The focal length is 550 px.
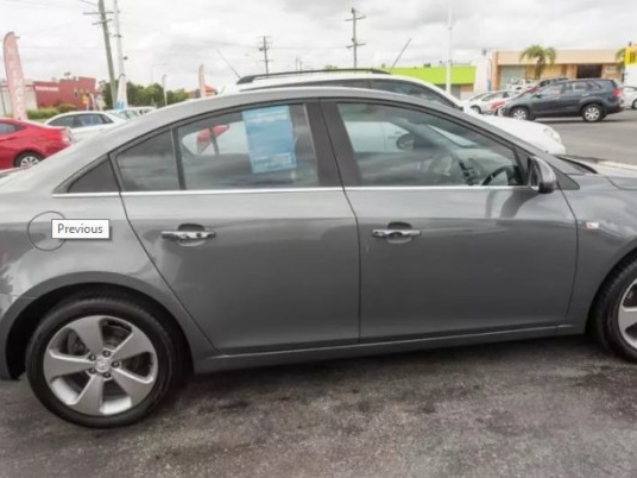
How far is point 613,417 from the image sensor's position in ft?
8.36

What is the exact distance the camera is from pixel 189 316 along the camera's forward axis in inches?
100

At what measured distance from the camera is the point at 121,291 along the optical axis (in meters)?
2.50

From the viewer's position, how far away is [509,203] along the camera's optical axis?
8.85ft

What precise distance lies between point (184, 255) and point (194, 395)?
89 centimetres

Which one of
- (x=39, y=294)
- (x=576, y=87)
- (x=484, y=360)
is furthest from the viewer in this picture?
(x=576, y=87)

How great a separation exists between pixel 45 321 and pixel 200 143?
1060 mm

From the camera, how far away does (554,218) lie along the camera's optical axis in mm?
2729

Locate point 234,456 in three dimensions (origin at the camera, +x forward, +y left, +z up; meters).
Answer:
(2.41, 0.37, -0.95)

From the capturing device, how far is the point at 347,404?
2.76 metres

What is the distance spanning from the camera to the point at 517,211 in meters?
2.70

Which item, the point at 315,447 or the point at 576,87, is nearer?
the point at 315,447

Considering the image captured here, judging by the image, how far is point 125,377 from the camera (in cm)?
257

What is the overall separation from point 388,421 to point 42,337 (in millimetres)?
1625

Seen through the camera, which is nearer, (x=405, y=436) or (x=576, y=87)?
(x=405, y=436)

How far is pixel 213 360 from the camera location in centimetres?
265

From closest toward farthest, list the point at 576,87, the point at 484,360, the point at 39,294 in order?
1. the point at 39,294
2. the point at 484,360
3. the point at 576,87

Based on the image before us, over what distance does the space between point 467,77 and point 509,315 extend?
7230 cm

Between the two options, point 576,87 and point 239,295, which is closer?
point 239,295

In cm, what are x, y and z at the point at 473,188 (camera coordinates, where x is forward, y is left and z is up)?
(272, -78, 25)

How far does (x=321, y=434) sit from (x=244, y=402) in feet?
1.64

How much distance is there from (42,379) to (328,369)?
4.77 feet

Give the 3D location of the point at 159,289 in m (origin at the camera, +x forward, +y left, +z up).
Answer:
(2.47, 0.71, -0.23)
